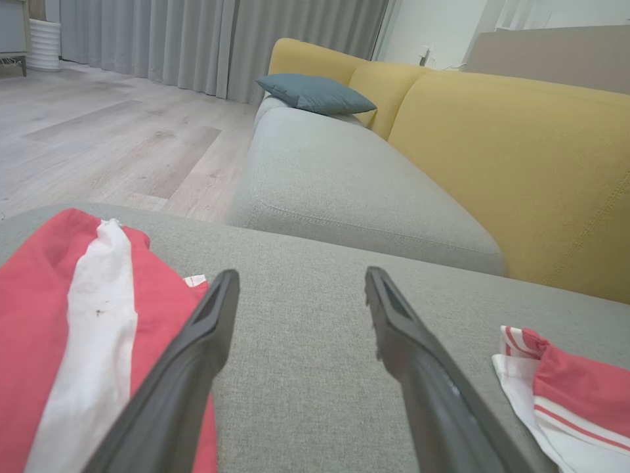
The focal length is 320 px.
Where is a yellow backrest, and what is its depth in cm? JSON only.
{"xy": [578, 166], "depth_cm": 57.5}
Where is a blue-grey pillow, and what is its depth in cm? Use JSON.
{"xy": [315, 94], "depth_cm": 151.9}
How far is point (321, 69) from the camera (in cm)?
251.9
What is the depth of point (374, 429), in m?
0.20
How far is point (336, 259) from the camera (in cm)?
37.6
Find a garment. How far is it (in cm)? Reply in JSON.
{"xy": [21, 352], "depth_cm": 13.5}
